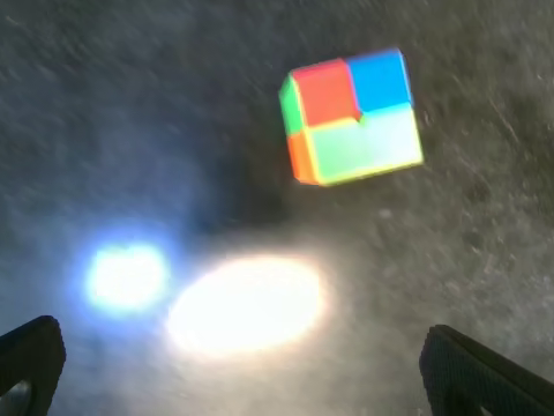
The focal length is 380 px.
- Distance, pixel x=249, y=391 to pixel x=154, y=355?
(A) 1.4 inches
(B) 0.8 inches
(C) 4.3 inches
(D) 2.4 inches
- D
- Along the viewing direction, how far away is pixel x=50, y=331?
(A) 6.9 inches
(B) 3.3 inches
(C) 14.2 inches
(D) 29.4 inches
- B
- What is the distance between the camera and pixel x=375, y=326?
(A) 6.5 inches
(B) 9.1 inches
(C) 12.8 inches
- B
